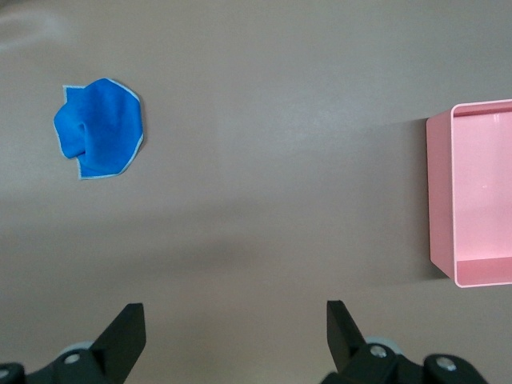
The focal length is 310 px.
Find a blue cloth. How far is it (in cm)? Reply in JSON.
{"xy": [98, 122], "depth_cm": 58.1}
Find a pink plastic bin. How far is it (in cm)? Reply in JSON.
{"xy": [470, 136], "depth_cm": 61.3}
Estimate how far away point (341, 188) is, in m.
0.634
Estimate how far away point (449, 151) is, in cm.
53.2
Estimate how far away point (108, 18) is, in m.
0.605
